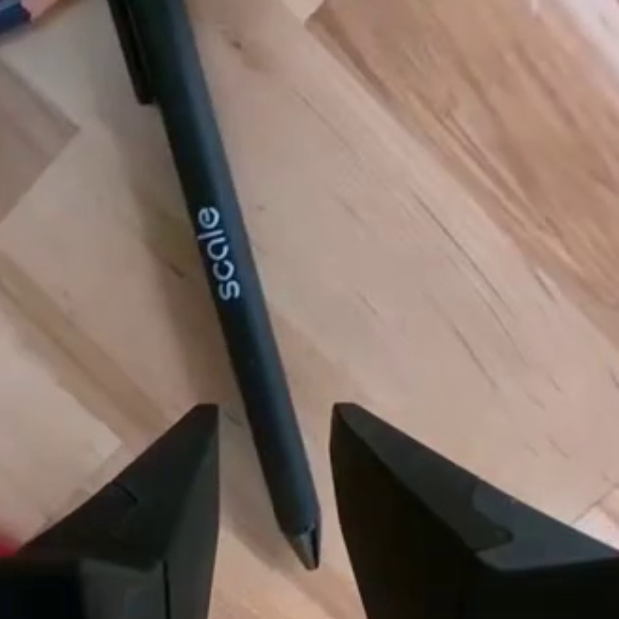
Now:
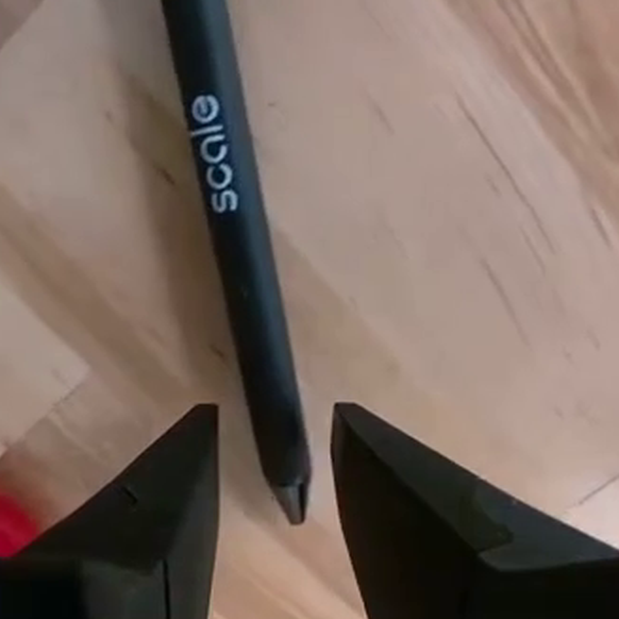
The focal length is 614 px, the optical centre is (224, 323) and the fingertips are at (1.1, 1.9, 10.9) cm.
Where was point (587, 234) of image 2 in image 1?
[535, 293]
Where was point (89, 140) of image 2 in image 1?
[114, 249]
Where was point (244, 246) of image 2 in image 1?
[247, 324]
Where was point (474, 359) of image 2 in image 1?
[454, 407]
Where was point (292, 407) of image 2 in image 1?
[299, 461]
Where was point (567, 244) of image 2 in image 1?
[518, 301]
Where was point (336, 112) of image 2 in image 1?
[315, 211]
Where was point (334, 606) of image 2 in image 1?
out of view
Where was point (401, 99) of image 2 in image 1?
[366, 196]
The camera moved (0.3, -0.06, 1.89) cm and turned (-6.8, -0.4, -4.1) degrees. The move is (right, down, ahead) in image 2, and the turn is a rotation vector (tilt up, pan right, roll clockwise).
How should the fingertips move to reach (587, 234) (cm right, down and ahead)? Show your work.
Same point in image 1: (535, 293)
Lens distortion: small
With the camera's turn undone = (535, 293) rotated by (6.8, 0.4, 4.1) degrees = (548, 242)
Disparity in x = 548 - 587 = -39 px
Pixels from centre = 548 - 224 = 324 px
Depth = (focal length * move right - pixels from centre * move ahead) / disparity = (614 * 0.3 - 324 * 1.89) / (-39) = (184.2 - 612.36) / (-39) = -428.16 / (-39) = 11.0 cm
Right of the camera = (x - centre x) * depth / focal length = (587 - 224) * 11.0 / 614 = 6.5 cm
Down from the camera = (y - centre y) * depth / focal length = (234 - 323) * 11.0 / 614 = -1.6 cm
Offset = (right, down, depth) - fingertips = (6.5, -1.6, 11.0) - (1.1, 1.9, 10.9) = (5.4, -3.5, 0.1) cm
Between the fingers? no
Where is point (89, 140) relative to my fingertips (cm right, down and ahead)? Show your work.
Same point in image 1: (114, 249)
Lens distortion: small
With the camera's turn undone = (114, 249) rotated by (6.8, 0.4, 4.1) degrees = (124, 166)
Disparity in x = 124 - 89 = 35 px
Pixels from centre = 124 - 224 = -100 px
Depth = (focal length * move right - pixels from centre * move ahead) / disparity = (614 * 0.3 - (-100) * 1.89) / 35 = (184.2 - (-189)) / 35 = 373.2 / 35 = 10.7 cm
Right of the camera = (x - centre x) * depth / focal length = (89 - 224) * 10.7 / 614 = -2.4 cm
Down from the camera = (y - centre y) * depth / focal length = (140 - 323) * 10.7 / 614 = -3.2 cm
Offset = (right, down, depth) - fingertips = (-2.4, -3.2, 10.7) - (1.1, 1.9, 10.9) = (-3.5, -5.1, -0.2) cm
Between the fingers? no
